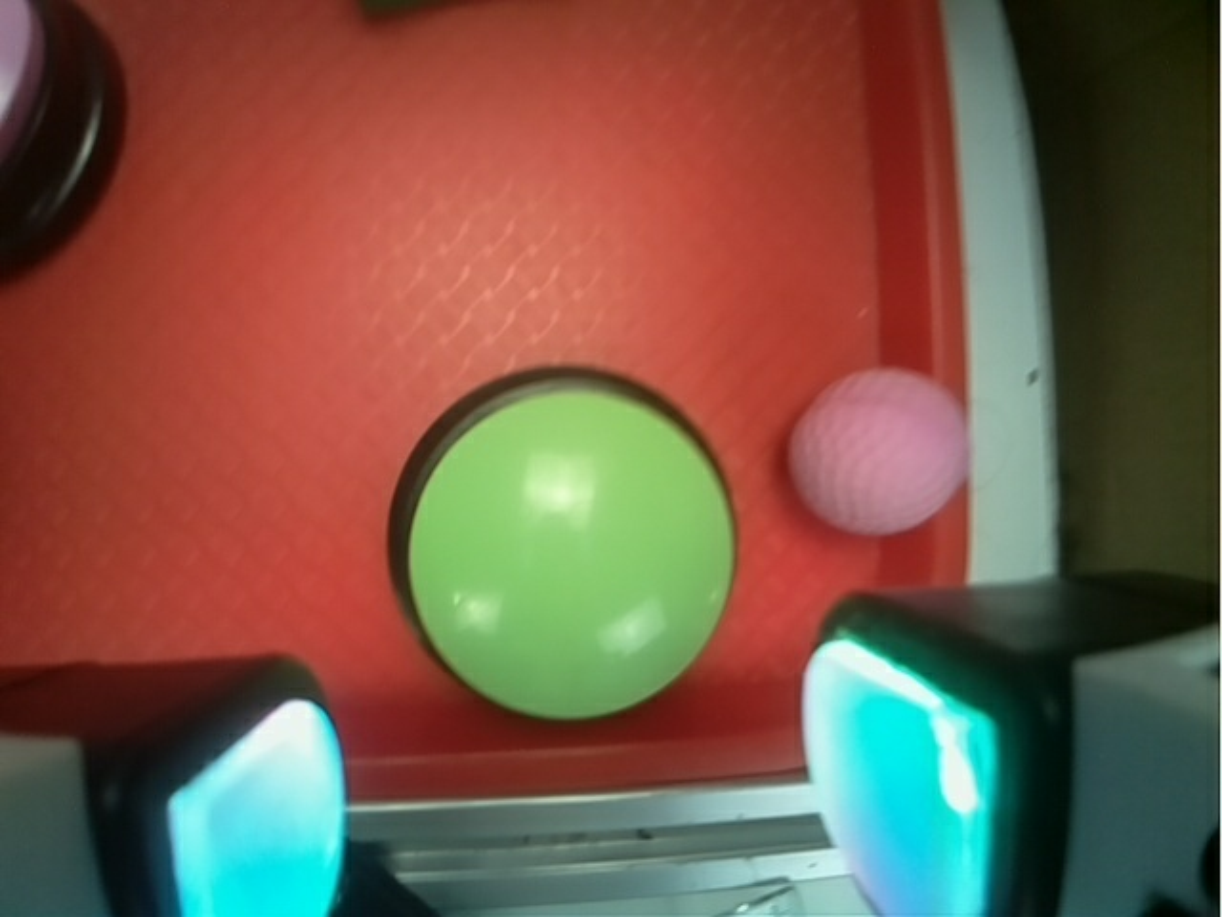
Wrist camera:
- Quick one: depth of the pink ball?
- About 14.3 centimeters
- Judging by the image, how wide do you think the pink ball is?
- About 4.2 centimeters
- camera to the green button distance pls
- About 13.6 centimeters
